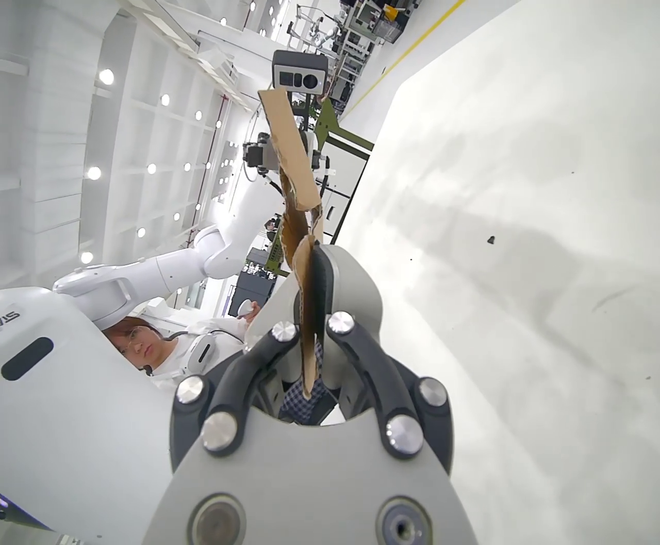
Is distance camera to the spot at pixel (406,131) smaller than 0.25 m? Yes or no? No
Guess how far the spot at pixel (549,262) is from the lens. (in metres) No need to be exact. It's about 0.17 m away.
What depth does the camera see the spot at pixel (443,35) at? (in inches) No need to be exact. 63 in.
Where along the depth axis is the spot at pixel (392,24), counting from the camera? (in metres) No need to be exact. About 2.40 m from the camera.
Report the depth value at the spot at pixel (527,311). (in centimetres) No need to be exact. Approximately 17 cm.
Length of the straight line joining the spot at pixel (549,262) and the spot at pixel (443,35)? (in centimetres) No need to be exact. approx 223 cm
